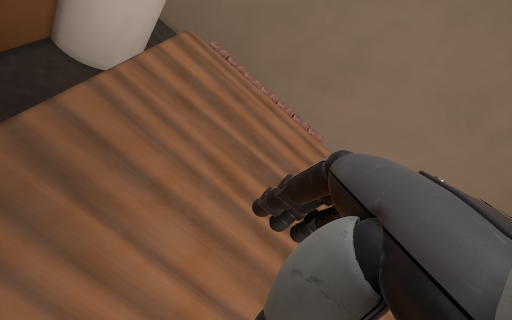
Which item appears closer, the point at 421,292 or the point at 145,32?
the point at 421,292

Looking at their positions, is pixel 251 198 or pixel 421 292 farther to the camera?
pixel 251 198

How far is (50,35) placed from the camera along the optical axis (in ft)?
4.431

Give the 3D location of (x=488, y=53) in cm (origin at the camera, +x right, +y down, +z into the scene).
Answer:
(112.0, -51.3, 149.6)

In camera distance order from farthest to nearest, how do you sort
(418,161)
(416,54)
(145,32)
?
1. (418,161)
2. (416,54)
3. (145,32)

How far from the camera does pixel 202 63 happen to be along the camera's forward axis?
0.545m

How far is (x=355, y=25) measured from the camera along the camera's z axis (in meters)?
1.609

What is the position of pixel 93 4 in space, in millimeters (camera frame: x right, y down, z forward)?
(-626, -599, 1196)

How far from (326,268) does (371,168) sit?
0.034 meters

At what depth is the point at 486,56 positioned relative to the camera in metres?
1.505

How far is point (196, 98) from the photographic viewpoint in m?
0.483

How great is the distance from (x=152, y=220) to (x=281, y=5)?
1.627 m

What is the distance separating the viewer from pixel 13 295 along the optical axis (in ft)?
0.766

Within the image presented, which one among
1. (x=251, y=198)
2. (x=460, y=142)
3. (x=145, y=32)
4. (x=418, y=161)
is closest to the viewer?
(x=251, y=198)

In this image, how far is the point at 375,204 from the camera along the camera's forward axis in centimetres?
7.8

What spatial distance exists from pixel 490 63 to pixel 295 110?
102.3 cm

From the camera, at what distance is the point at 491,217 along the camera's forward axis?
0.200 ft

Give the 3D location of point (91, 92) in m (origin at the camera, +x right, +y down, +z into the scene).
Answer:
(-0.199, -0.081, 0.375)

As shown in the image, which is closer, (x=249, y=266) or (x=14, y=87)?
(x=249, y=266)

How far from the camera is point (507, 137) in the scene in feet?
5.523

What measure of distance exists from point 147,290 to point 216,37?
1820 millimetres

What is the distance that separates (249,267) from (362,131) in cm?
172.6

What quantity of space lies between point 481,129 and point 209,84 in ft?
5.795
